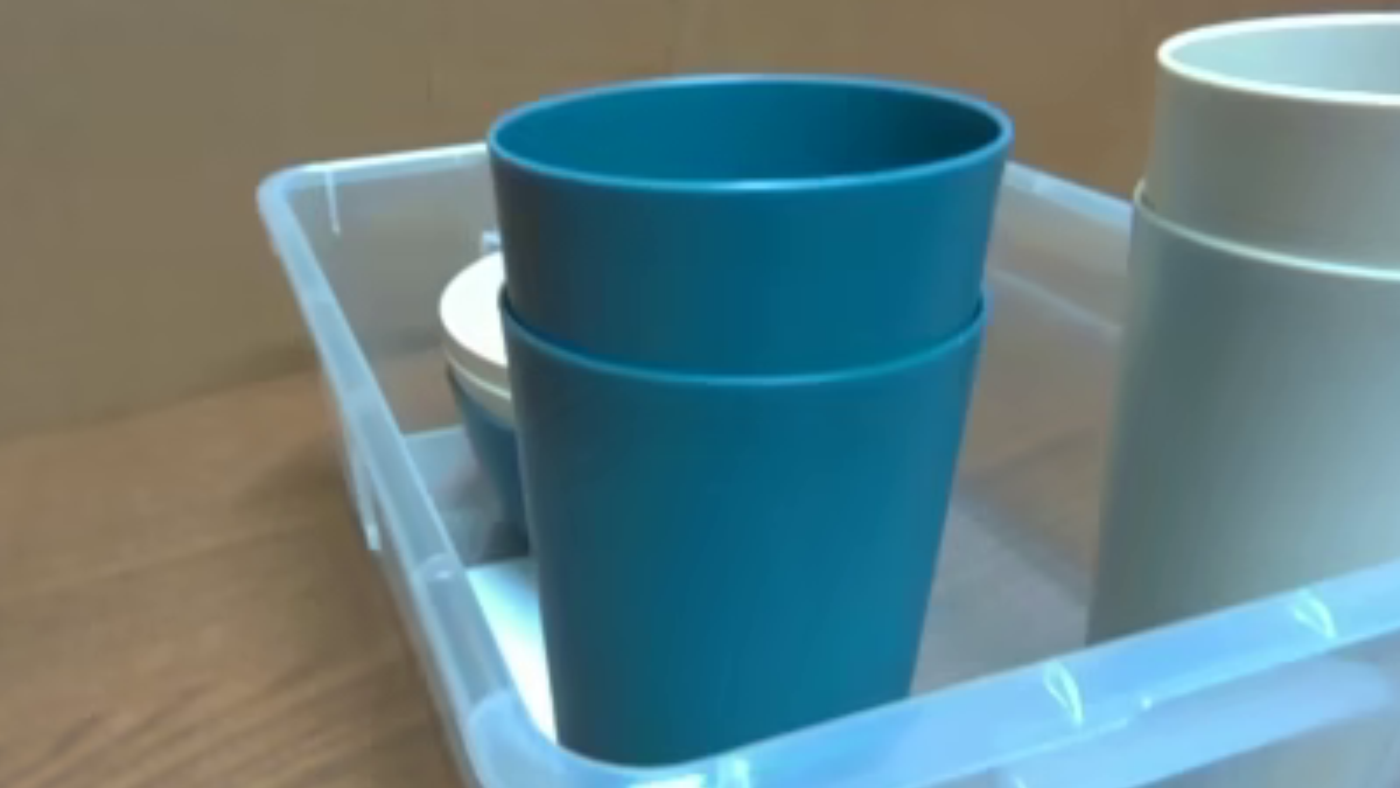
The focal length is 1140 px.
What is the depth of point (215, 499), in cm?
50.9
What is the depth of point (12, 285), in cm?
54.9
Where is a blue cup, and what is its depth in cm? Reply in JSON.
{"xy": [743, 211], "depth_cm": 16.0}
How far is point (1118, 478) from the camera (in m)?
0.275
